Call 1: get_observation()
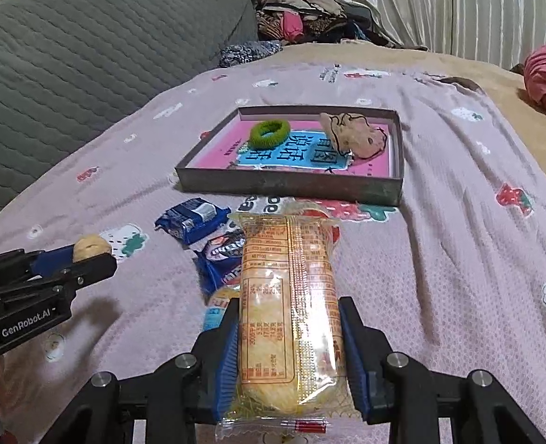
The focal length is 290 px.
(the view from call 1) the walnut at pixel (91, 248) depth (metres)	0.19
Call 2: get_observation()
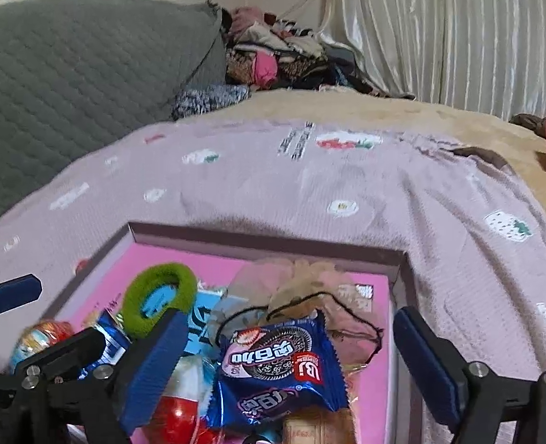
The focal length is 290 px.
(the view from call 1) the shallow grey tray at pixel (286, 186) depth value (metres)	0.35
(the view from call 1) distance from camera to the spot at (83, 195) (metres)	0.41
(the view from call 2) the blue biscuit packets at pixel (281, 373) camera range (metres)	0.13
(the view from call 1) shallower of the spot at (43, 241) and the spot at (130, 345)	spot at (130, 345)
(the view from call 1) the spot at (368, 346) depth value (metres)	0.08
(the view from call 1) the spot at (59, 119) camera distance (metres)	0.59
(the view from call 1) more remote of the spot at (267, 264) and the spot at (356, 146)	spot at (356, 146)
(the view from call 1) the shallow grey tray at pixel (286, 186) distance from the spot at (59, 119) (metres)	0.70
